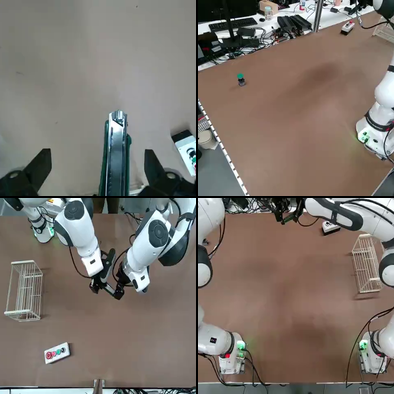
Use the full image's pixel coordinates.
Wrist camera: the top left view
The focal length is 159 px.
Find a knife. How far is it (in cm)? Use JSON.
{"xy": [116, 146], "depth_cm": 18.7}
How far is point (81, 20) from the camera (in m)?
0.428
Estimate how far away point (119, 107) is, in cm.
53.9
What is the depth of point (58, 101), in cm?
52.5
